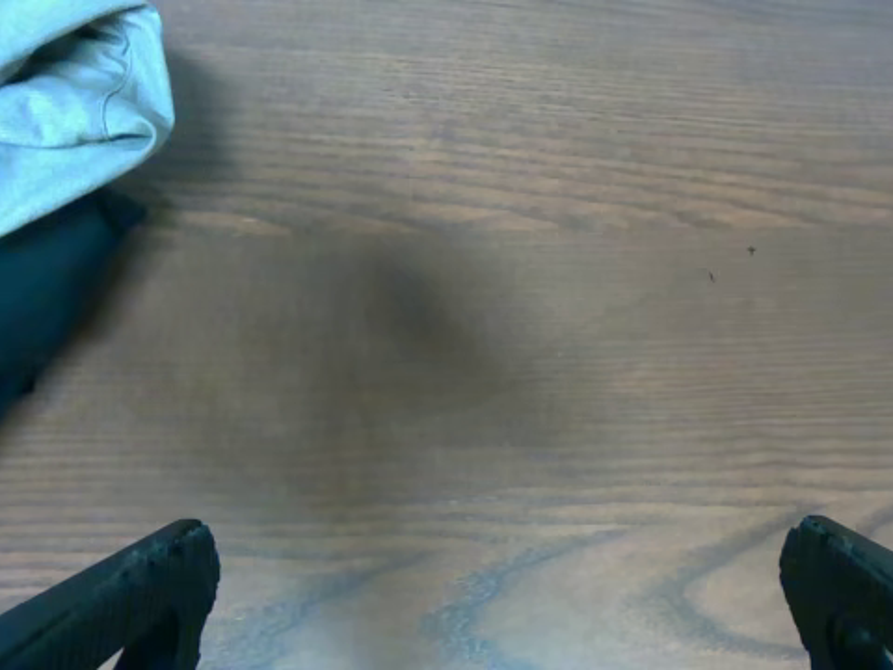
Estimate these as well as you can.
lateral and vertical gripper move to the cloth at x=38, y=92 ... Left: 18 centimetres / up: 6 centimetres
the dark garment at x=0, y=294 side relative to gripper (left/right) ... Left
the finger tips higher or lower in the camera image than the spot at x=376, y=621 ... Higher
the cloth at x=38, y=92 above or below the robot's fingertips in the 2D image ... Above
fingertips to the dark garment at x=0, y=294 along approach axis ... 15 centimetres
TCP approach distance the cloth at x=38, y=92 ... 18 centimetres
